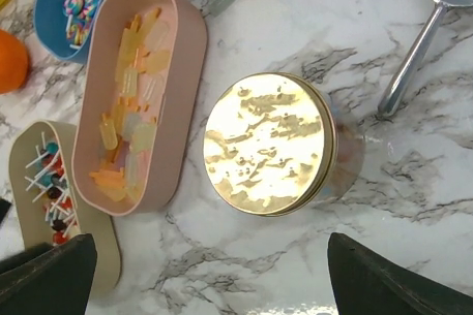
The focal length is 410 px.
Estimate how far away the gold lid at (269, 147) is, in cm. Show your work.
True span ≈ 8.1 cm
Edge pixels: (269, 73), (269, 215)
Apparent span = 215 - 73 = 142 px
Depth = focal length * true span / apparent span = 410 * 8.1 / 142 = 23.4 cm
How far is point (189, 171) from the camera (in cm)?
35.1
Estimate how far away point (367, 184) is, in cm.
26.5
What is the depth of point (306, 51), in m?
0.288
